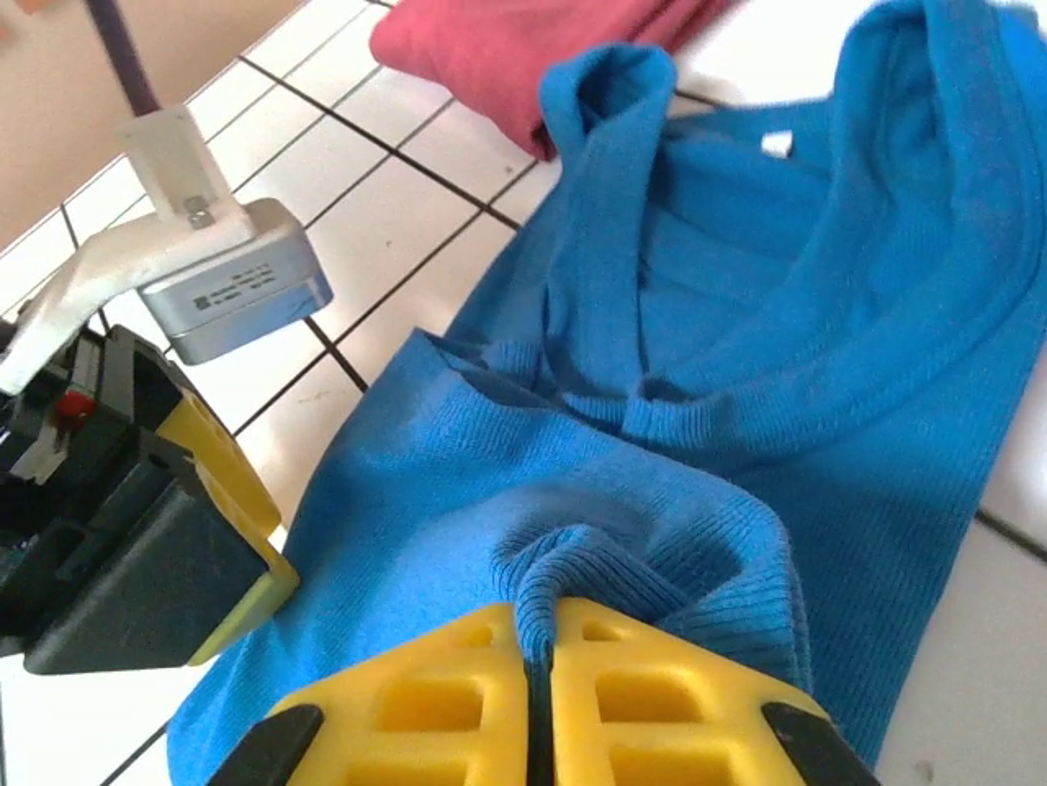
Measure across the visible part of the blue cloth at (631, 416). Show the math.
Real size ≈ 18.8 cm
Edges: (458, 318), (939, 593)
Size in pixels = √((939 − 458)² + (593 − 318)²) = 554 px
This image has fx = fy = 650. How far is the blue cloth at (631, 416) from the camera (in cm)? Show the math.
Depth = focal length × real size ÷ size in pixels = 650 × 18.8 ÷ 554 = 22.1 cm
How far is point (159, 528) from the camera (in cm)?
15.8
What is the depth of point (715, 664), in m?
0.070
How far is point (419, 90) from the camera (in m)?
0.403
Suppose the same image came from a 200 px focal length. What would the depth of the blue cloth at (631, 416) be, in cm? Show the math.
Depth = focal length × real size ÷ size in pixels = 200 × 18.8 ÷ 554 = 6.8 cm
